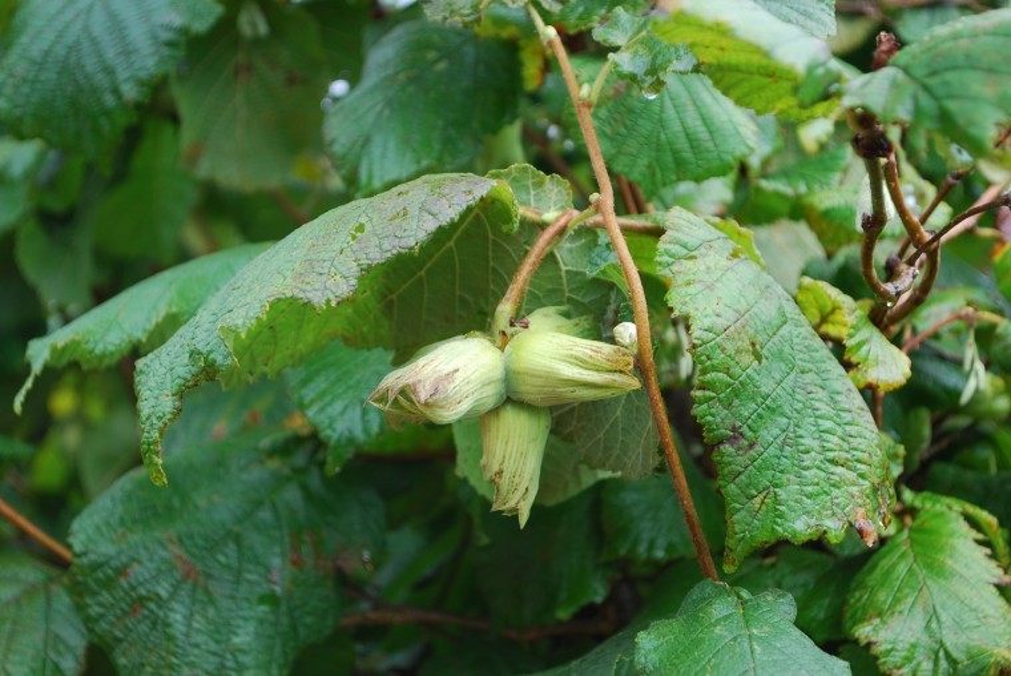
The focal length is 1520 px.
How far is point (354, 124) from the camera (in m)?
0.516
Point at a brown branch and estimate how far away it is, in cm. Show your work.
Position in the image: (635, 294)
Opposite edges: (531, 7), (711, 578)
Size in the image = sqrt((711 - 531)^2 + (578 - 7)^2) = 599 px
Real size: about 14.2 cm
Depth = focal length * real size / size in the image = 1520 * 14.2 / 599 = 36.0 cm
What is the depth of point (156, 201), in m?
0.693
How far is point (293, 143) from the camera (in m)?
0.639
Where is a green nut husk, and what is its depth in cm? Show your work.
Position in the image: (444, 383)
Opposite edges: (373, 405), (504, 365)
Size in the image = sqrt((504 - 373)^2 + (405 - 365)^2) = 137 px
Real size: about 3.2 cm
Depth = focal length * real size / size in the image = 1520 * 3.2 / 137 = 35.5 cm
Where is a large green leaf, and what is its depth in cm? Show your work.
Position in the image: (334, 273)
Opposite edges: (137, 390), (515, 209)
Size in the image = sqrt((515 - 137)^2 + (390 - 209)^2) = 419 px
Real size: about 10.2 cm
Depth = focal length * real size / size in the image = 1520 * 10.2 / 419 = 37.0 cm
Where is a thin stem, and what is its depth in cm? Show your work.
Position in the image: (468, 622)
Opposite edges: (343, 616), (612, 632)
Size in the image = sqrt((612 - 343)^2 + (632 - 616)^2) = 269 px
Real size: about 9.6 cm
Depth = focal length * real size / size in the image = 1520 * 9.6 / 269 = 54.2 cm
